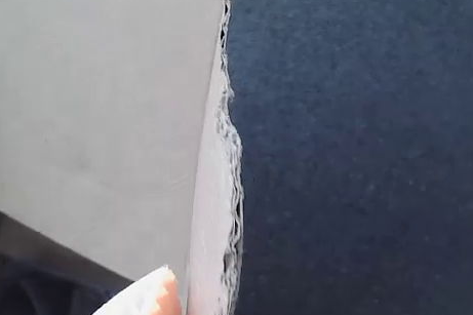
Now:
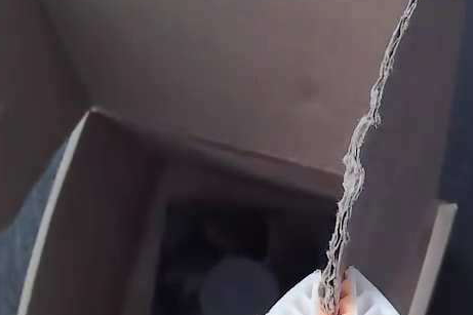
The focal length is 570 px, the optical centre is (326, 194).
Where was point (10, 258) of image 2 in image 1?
out of view
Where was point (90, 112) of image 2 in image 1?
out of view
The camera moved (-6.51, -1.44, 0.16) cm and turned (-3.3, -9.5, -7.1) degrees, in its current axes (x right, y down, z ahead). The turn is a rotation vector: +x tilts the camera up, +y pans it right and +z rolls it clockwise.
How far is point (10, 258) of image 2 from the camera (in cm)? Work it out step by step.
Same point in image 1: out of view, so can't triangulate
Depth by eye ≈ 33.4 cm
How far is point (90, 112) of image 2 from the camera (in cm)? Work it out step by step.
Same point in image 1: out of view, so can't triangulate
Depth by eye ≈ 25.4 cm
